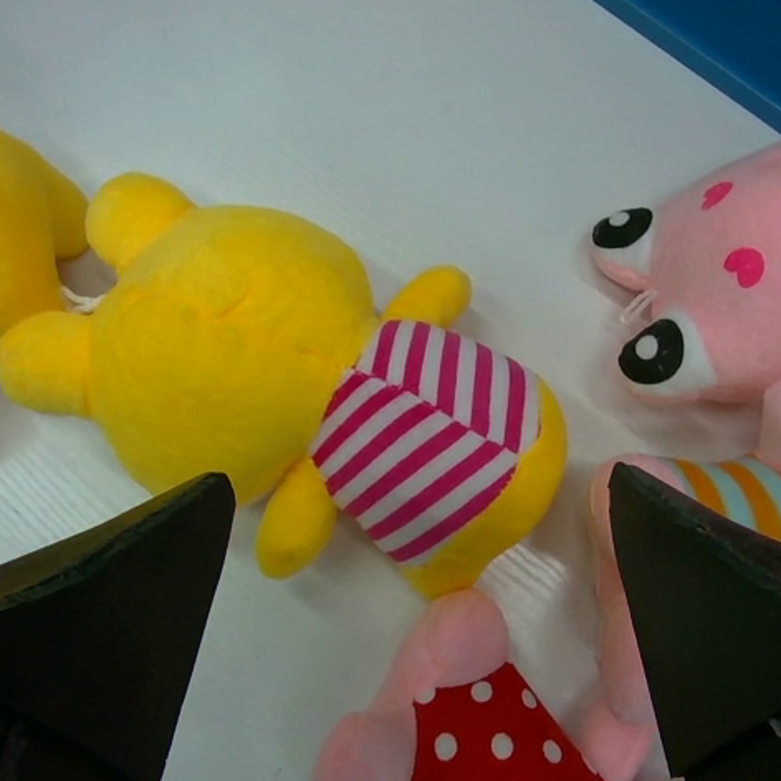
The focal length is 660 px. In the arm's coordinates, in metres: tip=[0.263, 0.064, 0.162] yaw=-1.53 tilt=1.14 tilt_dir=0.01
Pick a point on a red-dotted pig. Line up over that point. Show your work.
Red-dotted pig: pixel (480, 732)
Where the gripper would land: (412, 513)
Gap right in the image ≈ 0.023 m
Gap up in the image ≈ -0.071 m
Image right, in the arm's axes = (cos(yaw), sin(yaw)) = (cos(-1.53), sin(-1.53)) = (0.041, -0.999)
Image up, in the arm's axes = (-sin(yaw), cos(yaw)) = (0.999, 0.041)
Move = gap right × image right + gap up × image up = 0.023 × (0.041, -0.999) + (-0.071) × (0.999, 0.041) = (-0.070, -0.026) m
New position = tip + move = (0.263, 0.064) + (-0.070, -0.026) = (0.193, 0.038) m
Distance to move = √((-0.070)² + (-0.026)²) = 0.075 m
Lined up already (within 0.02 m)? 0.075 ≥ 0.02, so no
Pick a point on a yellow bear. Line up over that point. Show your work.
Yellow bear: pixel (242, 363)
Where the gripper would land: (412, 513)
Gap right in the image ≈ -0.056 m
Gap up in the image ≈ 0.047 m
Image right, in the arm's axes = (cos(yaw), sin(yaw)) = (cos(-1.53), sin(-1.53)) = (0.041, -0.999)
Image up, in the arm's axes = (-sin(yaw), cos(yaw)) = (0.999, 0.041)
Move = gap right × image right + gap up × image up = -0.056 × (0.041, -0.999) + 0.047 × (0.999, 0.041) = (0.045, 0.058) m
New position = tip + move = (0.263, 0.064) + (0.045, 0.058) = (0.308, 0.122) m
Distance to move = √(0.045² + 0.058²) = 0.073 m
Lined up already (within 0.02 m)? 0.073 ≥ 0.02, so no
